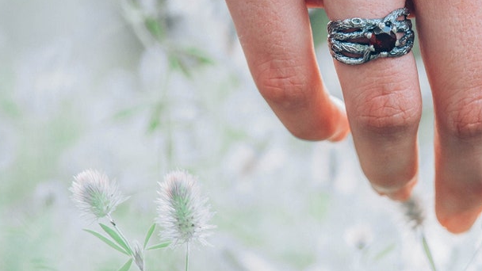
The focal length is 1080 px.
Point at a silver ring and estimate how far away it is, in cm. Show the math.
Location: (371, 37)
Endpoints: (329, 44), (412, 30)
Apparent span = sqrt((412 - 329)^2 + (44 - 30)^2) = 84 px
Real span: about 2.0 cm
Distance from the camera = focal length * real span / apparent span = 1080 * 2.0 / 84 = 25.7 cm
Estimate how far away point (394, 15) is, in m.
0.253
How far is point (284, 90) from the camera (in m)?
0.263
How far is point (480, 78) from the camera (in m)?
0.253
